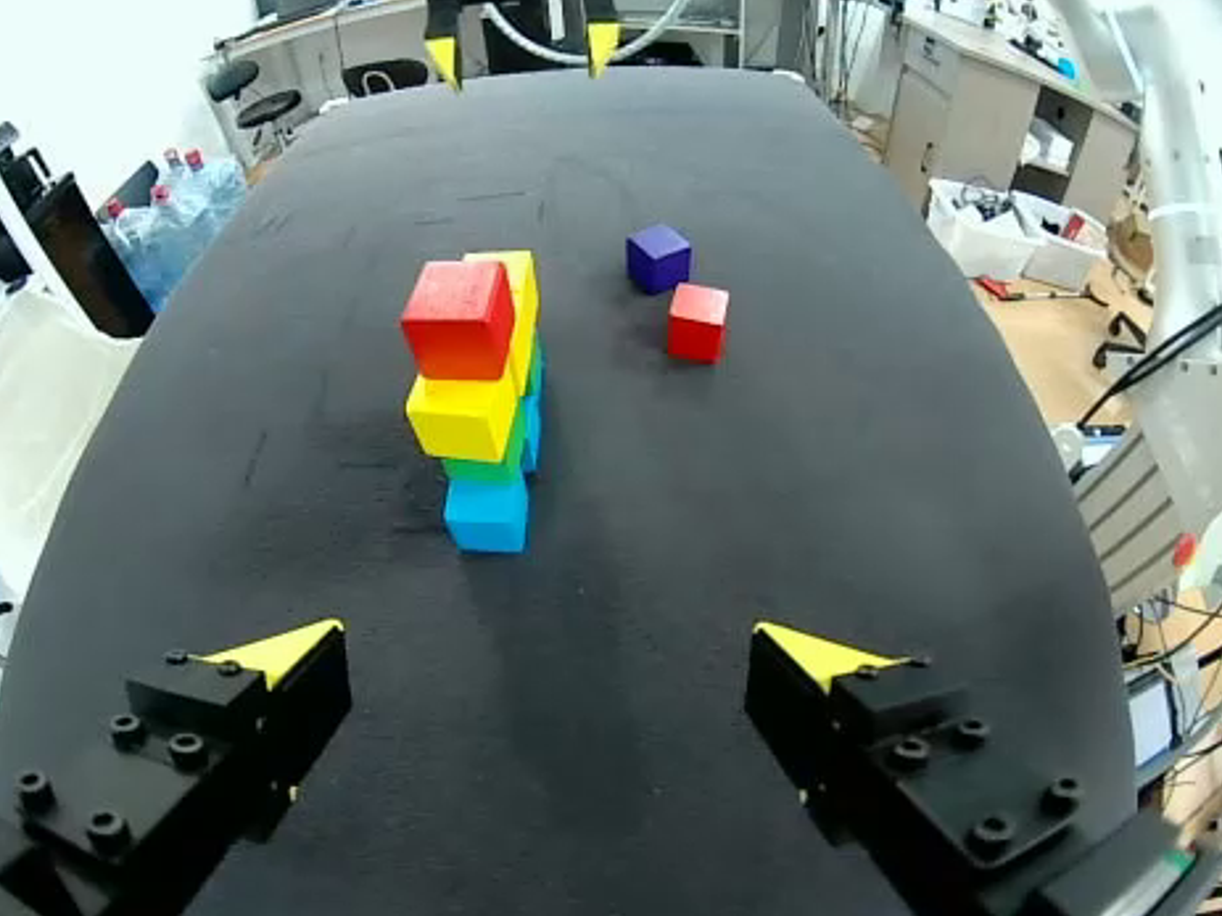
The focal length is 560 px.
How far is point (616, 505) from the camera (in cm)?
25.9
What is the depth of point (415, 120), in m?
0.592
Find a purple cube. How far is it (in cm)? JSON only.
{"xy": [658, 257], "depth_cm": 32.3}
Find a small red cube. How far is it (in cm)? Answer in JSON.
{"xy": [698, 304], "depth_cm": 29.3}
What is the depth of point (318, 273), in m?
0.408
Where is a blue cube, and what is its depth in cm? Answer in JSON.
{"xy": [481, 510], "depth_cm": 23.1}
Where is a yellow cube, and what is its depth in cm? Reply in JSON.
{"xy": [463, 418], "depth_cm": 18.8}
